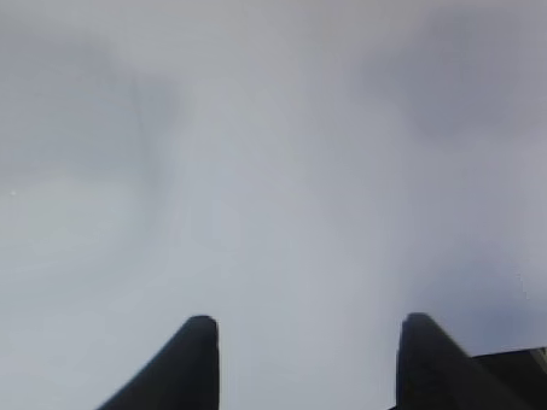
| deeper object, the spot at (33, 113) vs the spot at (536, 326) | The spot at (536, 326) |
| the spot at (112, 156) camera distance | 26.3 centimeters |
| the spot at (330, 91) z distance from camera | 27.2 centimeters |
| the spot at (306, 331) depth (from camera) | 28.3 centimeters |
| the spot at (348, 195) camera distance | 27.9 centimeters |
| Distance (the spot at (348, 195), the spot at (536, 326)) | 12.0 centimeters |
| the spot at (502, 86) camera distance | 28.3 centimeters |
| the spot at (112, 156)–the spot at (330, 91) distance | 10.1 centimeters |
